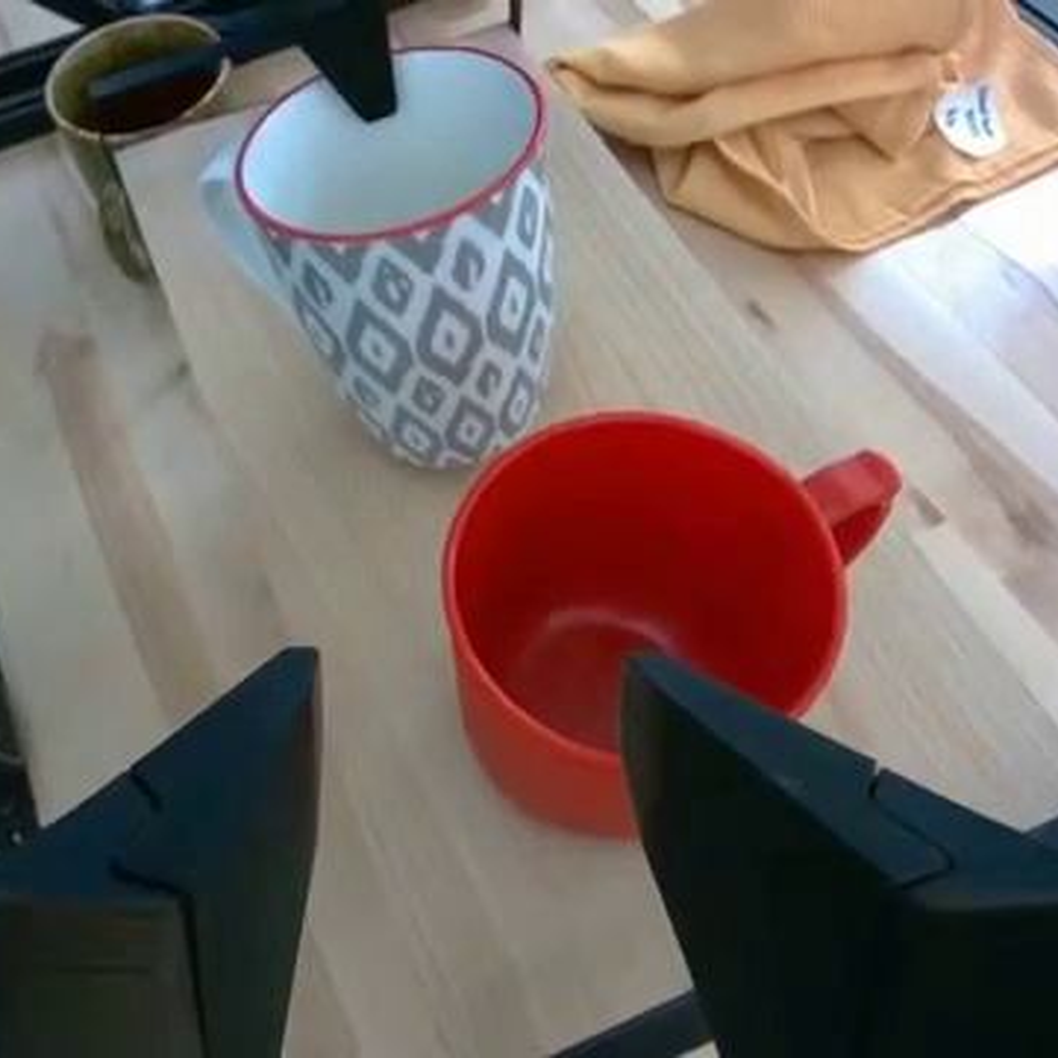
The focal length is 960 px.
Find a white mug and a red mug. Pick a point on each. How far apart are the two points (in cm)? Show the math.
White mug: at (439, 304), depth ≈ 25.3 cm
Red mug: at (639, 539), depth ≈ 25.8 cm
Difference across the image ≈ 8.2 cm
Depth difference = 25.8 - 25.3 = 0.5 cm
Distance = √(difference across the image² + depth difference²) = √(8.2² + 0.5²) = 8.2 cm
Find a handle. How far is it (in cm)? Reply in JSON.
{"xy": [856, 486], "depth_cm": 22.9}
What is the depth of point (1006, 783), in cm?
26.6
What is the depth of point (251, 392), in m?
0.354
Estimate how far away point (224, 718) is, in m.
0.084
